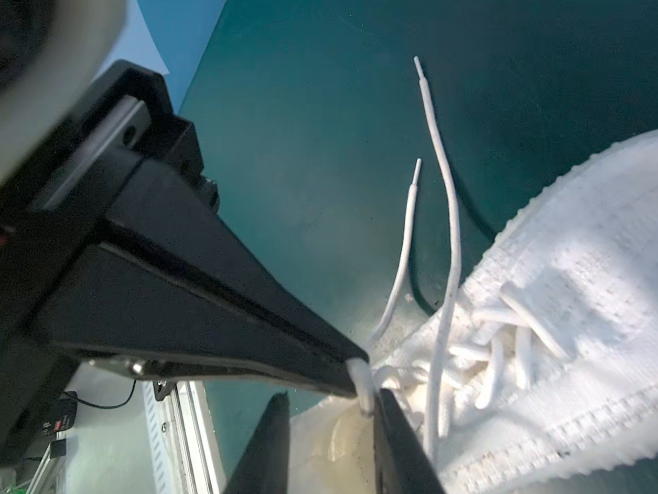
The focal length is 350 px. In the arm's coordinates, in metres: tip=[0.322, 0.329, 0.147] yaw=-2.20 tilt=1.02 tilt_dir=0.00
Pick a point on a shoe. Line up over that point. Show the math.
Shoe: at (631, 297)
Where the gripper would land: (443, 380)
Error right in the picture ≈ 0.063 m
Error up in the picture ≈ 0.029 m
Picture right, in the arm's axes = (cos(yaw), sin(yaw)) = (cos(-2.20), sin(-2.20)) = (-0.589, -0.808)
Picture up, in the arm's axes = (-sin(yaw), cos(yaw)) = (0.808, -0.589)
Move = error right * picture right + error up * picture up = 0.063 * (-0.589, -0.808) + 0.029 * (0.808, -0.589) = (-0.014, -0.068) m
Target = tip + move = (0.322, 0.329) + (-0.014, -0.068) = (0.308, 0.261) m
Distance to move = sqrt((-0.014)^2 + (-0.068)^2) = 0.069 m
Lined up before the move (within 0.02 m)? 0.069 >= 0.02, so no
